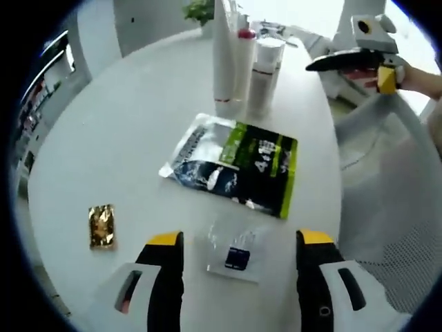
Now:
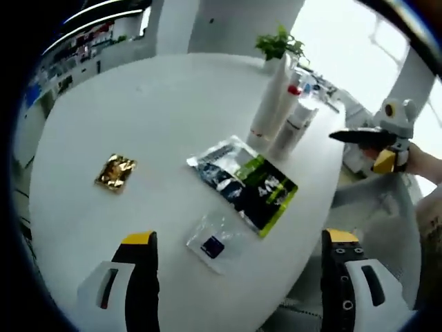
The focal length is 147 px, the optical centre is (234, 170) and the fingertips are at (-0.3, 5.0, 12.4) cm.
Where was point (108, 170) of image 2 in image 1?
[94, 229]
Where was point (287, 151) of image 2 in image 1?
[267, 103]
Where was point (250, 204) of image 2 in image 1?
[254, 187]
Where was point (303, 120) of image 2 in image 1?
[272, 61]
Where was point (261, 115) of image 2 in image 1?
[220, 78]
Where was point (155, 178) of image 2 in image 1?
[138, 212]
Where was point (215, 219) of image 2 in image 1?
[225, 225]
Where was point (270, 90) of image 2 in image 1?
[219, 47]
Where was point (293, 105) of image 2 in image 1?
[253, 50]
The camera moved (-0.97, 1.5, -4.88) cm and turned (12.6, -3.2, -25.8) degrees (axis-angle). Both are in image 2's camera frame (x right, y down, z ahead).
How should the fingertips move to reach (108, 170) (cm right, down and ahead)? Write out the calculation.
In image 1: (94, 229)
Lens distortion: too large to triangulate
Depth by eye ≈ 16.9 cm
Right of the camera ≈ -20.0 cm
Down from the camera ≈ 0.1 cm
From the fingertips = (right, down, depth) - fingertips = (-20.0, 0.1, 16.9) - (-0.3, 5.0, 12.4) = (-19.7, -4.9, 4.5) cm
Would closing now pinch that exact spot? no
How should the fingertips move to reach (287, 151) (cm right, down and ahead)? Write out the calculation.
In image 1: (267, 103)
Lens distortion: small
Without the rotation = (267, 103) rotated by (-12.6, 3.2, 25.8) degrees = (291, 159)
Shift in y = 159 - 151 = 8 px, too small to triangulate
Depth by eye ≈ 26.3 cm
Right of the camera ≈ 10.0 cm
Down from the camera ≈ -3.6 cm
From the fingertips = (right, down, depth) - fingertips = (10.0, -3.6, 26.3) - (-0.3, 5.0, 12.4) = (10.3, -8.6, 13.9) cm
Would closing now pinch that exact spot? no
